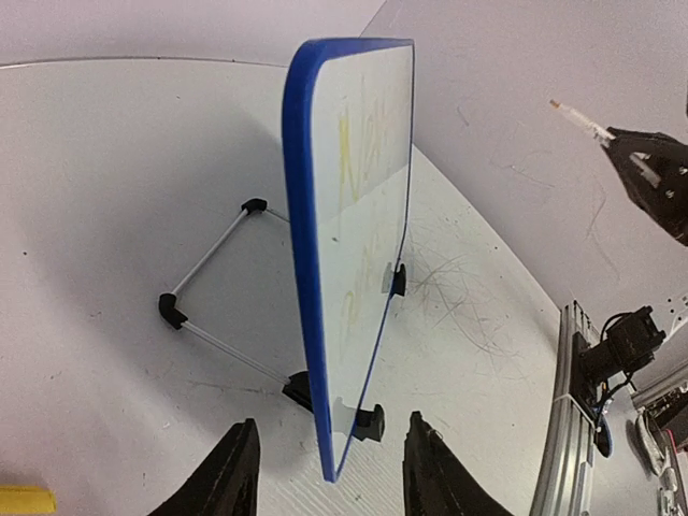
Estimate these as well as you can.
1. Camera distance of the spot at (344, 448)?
19.0cm
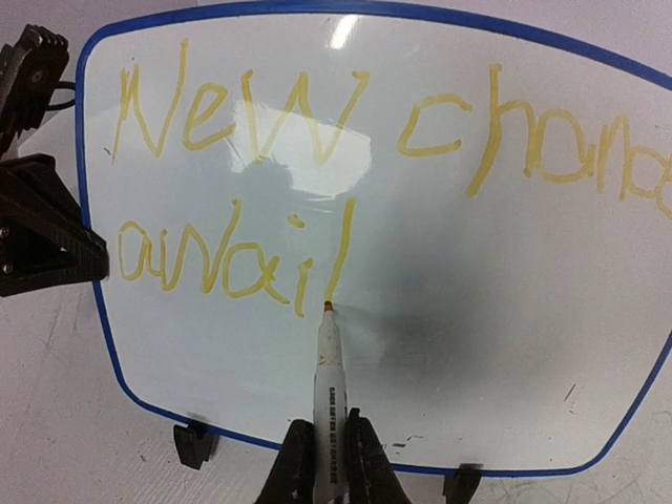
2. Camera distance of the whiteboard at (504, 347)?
13.4cm
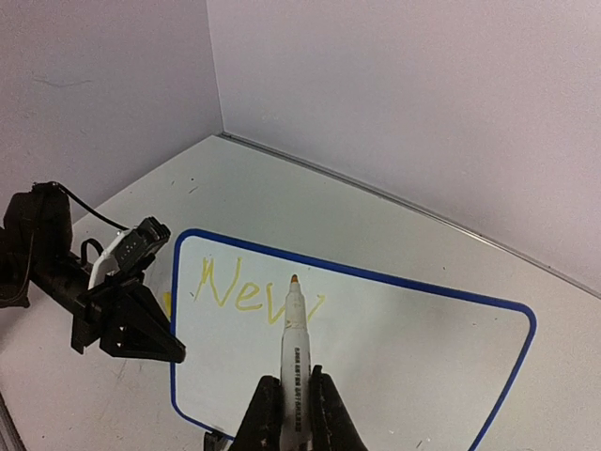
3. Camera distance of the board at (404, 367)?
22.1cm
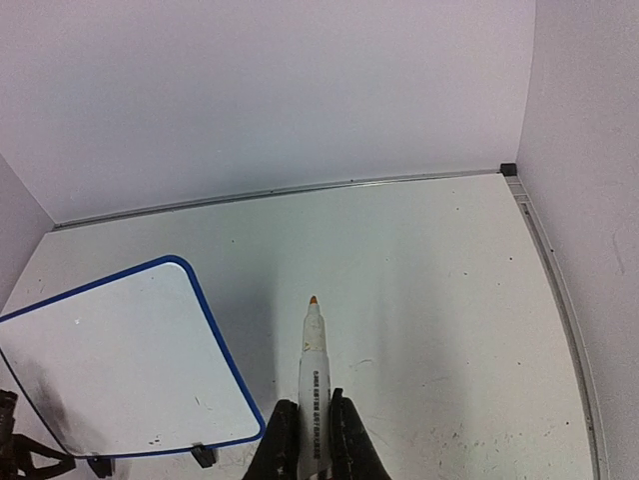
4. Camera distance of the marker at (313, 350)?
11.0cm
